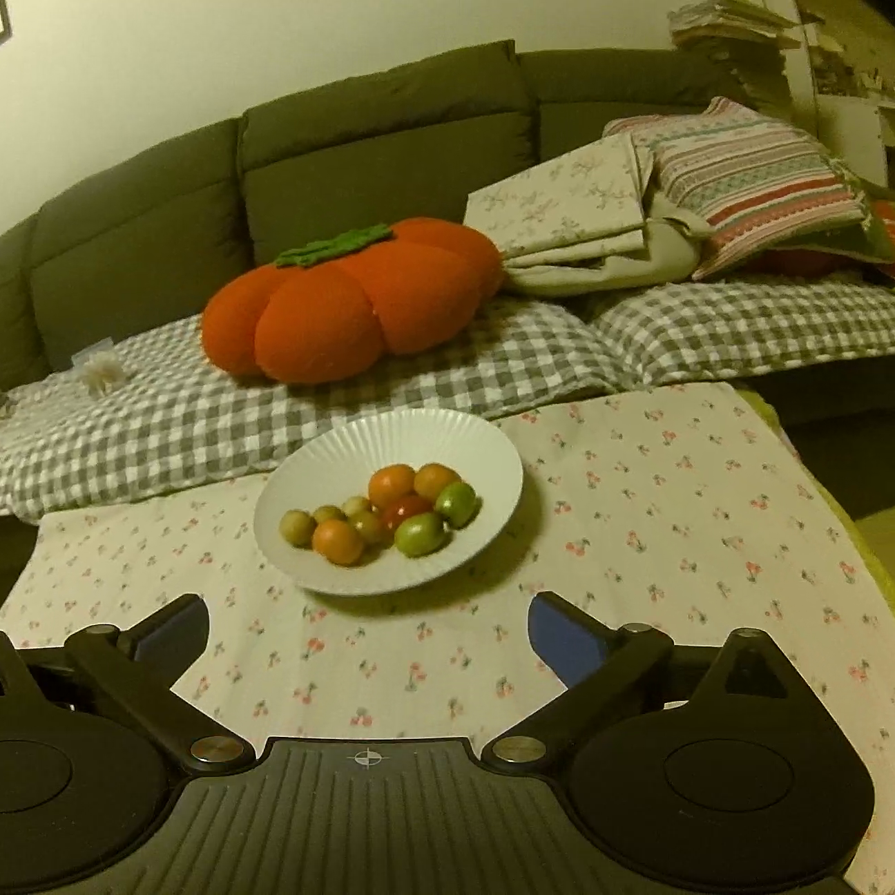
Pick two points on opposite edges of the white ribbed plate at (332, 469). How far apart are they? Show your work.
Actual span ≈ 20.5 cm
Edge pixels: (258, 544), (520, 459)
Apparent span = √((520 - 258)² + (544 - 459)²) = 275 px
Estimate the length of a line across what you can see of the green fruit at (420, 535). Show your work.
Actual span ≈ 3.4 cm
Edge pixels: (395, 542), (444, 529)
Apparent span = √((444 - 395)² + (542 - 529)²) = 51 px
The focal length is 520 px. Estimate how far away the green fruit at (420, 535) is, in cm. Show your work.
Distance from the camera = focal length · actual span / apparent span = 520 · 3.4 / 51 = 34.7 cm
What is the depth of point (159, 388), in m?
0.618
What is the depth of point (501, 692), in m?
0.268
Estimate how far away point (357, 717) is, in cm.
28.1
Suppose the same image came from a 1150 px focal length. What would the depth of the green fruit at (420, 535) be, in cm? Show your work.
Distance from the camera = focal length · actual span / apparent span = 1150 · 3.4 / 51 = 76.7 cm
